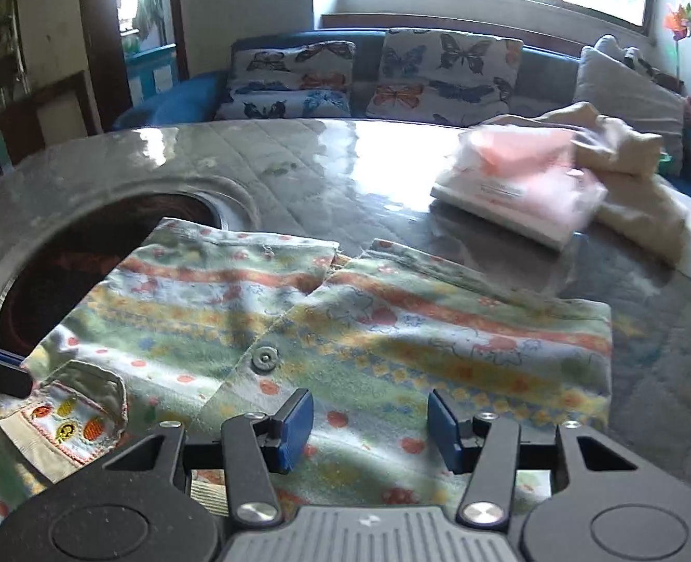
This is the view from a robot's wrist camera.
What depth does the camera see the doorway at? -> Roughly 2.841 metres from the viewpoint.
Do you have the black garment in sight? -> No
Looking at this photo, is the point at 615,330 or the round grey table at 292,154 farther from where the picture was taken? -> The round grey table at 292,154 is the farther one.
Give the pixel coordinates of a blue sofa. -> 188,98
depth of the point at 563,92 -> The depth is 1.413 metres.
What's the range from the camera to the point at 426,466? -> Maybe 0.127 metres.
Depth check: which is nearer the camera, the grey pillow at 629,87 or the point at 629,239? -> Should be the point at 629,239.
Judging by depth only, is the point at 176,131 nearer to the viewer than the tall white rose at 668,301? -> I don't see the tall white rose anywhere in the frame.
